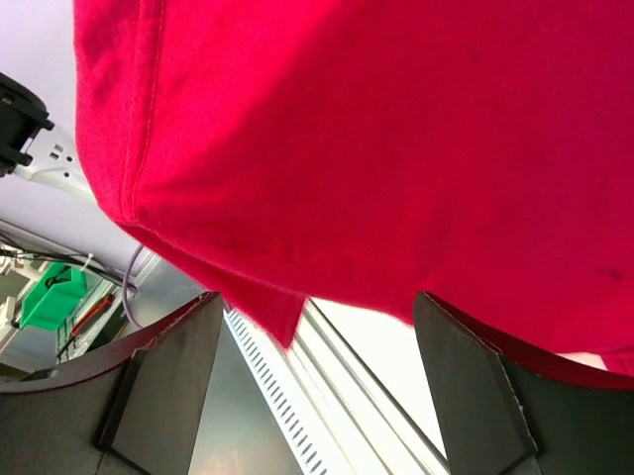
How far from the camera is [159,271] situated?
823mm

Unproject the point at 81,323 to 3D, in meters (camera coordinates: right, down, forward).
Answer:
(-0.568, 0.193, 0.912)

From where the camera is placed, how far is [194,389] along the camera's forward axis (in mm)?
114

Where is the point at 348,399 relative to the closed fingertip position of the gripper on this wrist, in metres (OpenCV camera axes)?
(0.032, 0.154, 0.277)

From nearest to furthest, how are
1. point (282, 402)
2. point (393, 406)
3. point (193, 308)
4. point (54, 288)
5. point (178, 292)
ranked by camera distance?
1. point (193, 308)
2. point (393, 406)
3. point (282, 402)
4. point (178, 292)
5. point (54, 288)

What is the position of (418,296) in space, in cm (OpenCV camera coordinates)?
(3.5, 2.0, 14.0)

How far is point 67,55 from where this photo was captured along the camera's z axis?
645 mm

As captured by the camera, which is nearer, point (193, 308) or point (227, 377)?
point (193, 308)

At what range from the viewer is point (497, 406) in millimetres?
77

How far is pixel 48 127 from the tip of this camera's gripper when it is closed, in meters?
0.423

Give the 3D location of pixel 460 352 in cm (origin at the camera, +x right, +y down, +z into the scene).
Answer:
(3.5, 2.8, 9.8)

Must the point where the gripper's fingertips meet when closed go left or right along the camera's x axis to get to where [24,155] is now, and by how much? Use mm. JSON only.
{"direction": "left", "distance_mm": 308}

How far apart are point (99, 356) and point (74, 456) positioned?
0.021 meters

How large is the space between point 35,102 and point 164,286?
44.3 cm

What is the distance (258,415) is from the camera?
0.493 m

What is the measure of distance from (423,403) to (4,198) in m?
0.763

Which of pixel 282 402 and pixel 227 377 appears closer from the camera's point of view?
pixel 282 402

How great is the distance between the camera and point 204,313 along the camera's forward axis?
12.3 centimetres

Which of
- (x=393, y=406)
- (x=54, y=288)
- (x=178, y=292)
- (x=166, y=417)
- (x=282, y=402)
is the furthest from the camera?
(x=54, y=288)

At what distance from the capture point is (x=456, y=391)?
0.332ft

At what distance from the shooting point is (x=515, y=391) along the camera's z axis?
7.0 centimetres

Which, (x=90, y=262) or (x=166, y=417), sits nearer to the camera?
(x=166, y=417)

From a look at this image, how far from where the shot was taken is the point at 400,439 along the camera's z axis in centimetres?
37.4

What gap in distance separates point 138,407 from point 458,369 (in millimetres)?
76

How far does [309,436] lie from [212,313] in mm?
357

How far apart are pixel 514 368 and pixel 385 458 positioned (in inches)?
14.09

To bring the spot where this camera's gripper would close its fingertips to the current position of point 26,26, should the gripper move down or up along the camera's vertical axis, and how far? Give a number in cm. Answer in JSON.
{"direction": "up", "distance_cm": 35.8}
